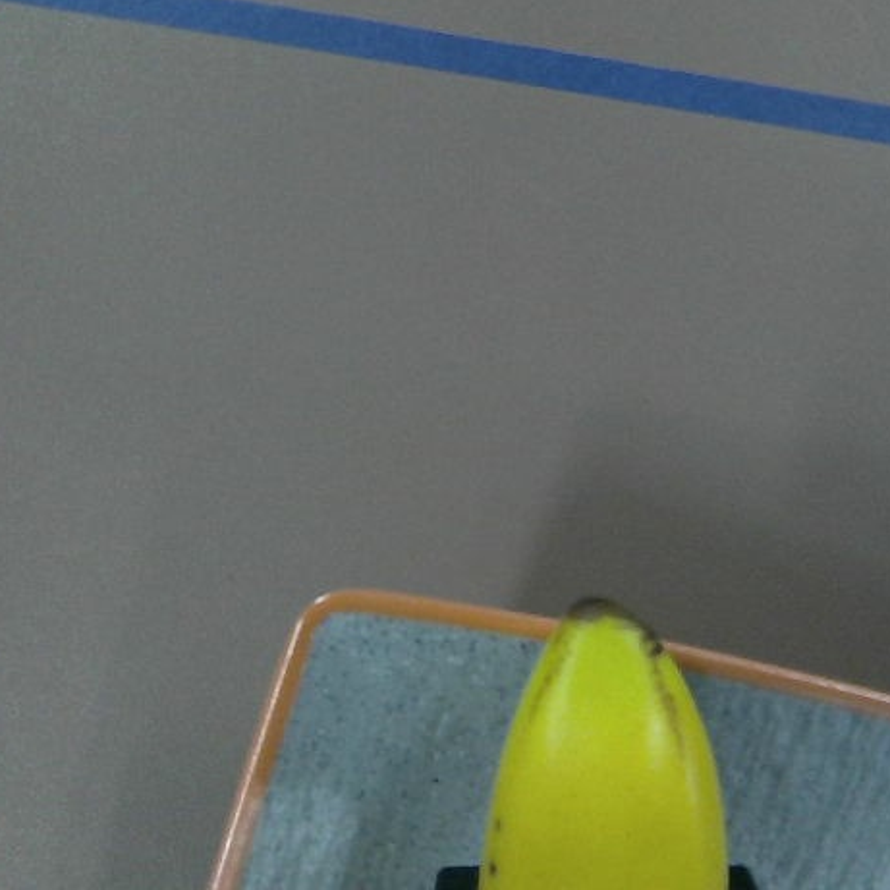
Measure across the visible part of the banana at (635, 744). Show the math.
True size ~ 3.2 cm
Opposite edges: (506, 744), (709, 744)
Size in pixels = 709 - 506 = 203 px
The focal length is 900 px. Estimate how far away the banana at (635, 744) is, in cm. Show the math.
Distance = focal length * true size / size in pixels = 900 * 3.2 / 203 = 14.2 cm
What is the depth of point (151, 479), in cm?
22.3
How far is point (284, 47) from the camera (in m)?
0.230
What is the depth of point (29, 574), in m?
0.221
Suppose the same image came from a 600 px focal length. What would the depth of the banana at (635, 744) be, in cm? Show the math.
Distance = focal length * true size / size in pixels = 600 * 3.2 / 203 = 9.5 cm
